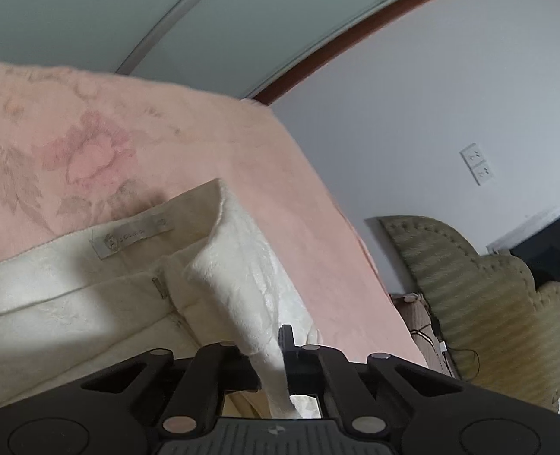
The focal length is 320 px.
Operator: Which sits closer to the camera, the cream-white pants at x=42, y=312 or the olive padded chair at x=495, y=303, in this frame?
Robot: The cream-white pants
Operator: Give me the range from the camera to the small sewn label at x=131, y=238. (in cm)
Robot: 18.5 cm
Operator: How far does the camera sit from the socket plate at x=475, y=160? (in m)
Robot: 1.293 m
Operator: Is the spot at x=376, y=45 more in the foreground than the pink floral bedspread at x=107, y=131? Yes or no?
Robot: No
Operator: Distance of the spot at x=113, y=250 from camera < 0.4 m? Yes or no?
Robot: Yes
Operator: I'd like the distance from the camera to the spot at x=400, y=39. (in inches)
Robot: 50.4 in
